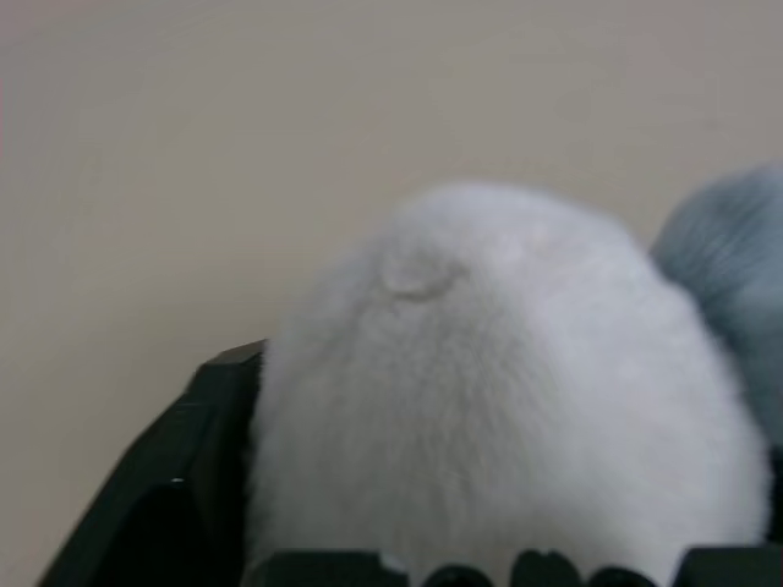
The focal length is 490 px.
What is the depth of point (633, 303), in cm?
6.6
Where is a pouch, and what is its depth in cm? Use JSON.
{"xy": [489, 391], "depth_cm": 5.8}
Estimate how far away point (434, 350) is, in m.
0.060
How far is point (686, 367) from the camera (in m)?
0.066
